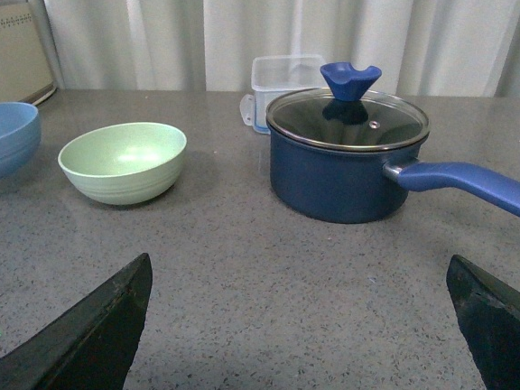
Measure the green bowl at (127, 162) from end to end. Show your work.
True size ≈ 12.3 cm
Edges: (59, 163), (182, 163)
Apparent size = 182 - 59 = 123 px
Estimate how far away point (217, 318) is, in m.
0.26
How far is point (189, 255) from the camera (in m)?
0.32
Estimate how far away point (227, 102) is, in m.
0.69
